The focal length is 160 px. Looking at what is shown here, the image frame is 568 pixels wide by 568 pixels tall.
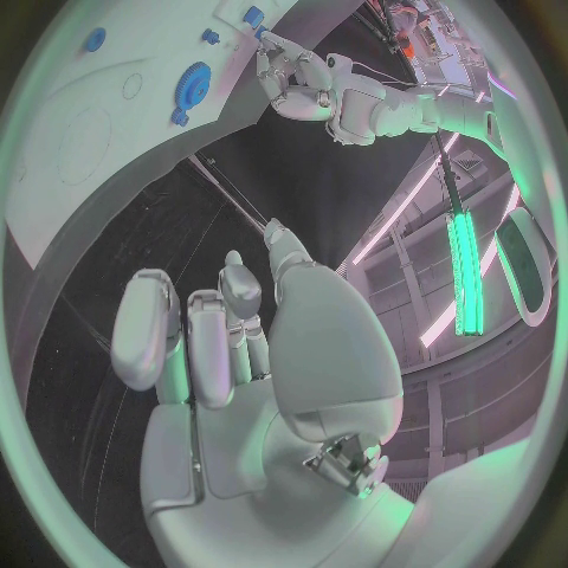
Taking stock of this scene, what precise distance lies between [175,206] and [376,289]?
2923 mm

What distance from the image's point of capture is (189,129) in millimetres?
217

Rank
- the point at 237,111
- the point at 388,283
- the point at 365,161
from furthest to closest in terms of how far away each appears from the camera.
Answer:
the point at 388,283, the point at 365,161, the point at 237,111

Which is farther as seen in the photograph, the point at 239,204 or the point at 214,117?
the point at 239,204

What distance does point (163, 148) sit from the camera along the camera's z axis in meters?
0.186

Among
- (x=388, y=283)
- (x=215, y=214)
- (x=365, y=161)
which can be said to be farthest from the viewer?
(x=388, y=283)

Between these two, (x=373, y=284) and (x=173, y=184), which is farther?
(x=373, y=284)

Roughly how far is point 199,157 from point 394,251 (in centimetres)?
295.6

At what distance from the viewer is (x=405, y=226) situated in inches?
92.83

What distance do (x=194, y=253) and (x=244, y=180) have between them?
562mm

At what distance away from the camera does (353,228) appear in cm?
133.9

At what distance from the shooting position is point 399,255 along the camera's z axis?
2.135m

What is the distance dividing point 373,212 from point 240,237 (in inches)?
46.41

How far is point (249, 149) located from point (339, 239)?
97.2cm

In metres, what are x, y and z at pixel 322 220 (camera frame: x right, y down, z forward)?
(0.366, -0.423, 1.267)

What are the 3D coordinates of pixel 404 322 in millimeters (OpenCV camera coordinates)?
(2055, 509, 2114)

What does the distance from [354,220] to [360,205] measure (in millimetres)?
125

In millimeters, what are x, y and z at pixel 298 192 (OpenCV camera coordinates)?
(150, -548, 1116)

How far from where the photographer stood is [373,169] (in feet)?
3.403

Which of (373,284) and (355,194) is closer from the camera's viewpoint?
(355,194)

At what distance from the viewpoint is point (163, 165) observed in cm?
21.9

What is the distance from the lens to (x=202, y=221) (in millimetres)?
772

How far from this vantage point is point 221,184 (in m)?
0.988
